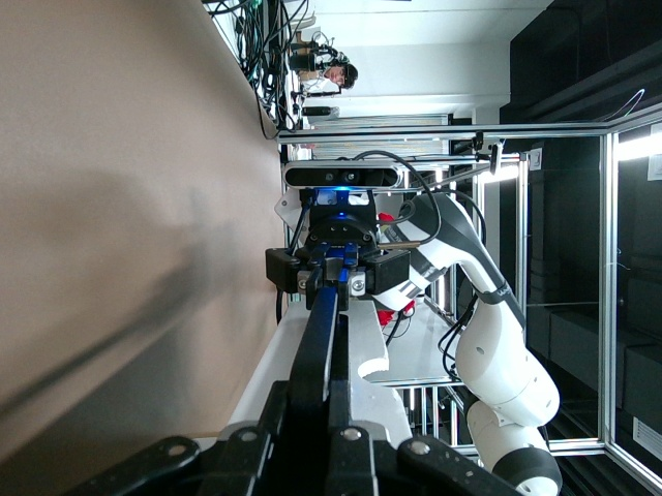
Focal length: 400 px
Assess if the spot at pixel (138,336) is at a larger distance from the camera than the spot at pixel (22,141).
Yes.
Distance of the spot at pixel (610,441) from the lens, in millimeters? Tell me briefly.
Depth: 1466 millimeters.
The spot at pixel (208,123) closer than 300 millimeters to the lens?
No.
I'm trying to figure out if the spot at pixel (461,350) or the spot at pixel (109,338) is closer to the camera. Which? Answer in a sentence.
The spot at pixel (109,338) is nearer.
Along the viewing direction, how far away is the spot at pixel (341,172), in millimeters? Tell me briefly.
Roughly 361 millimeters.
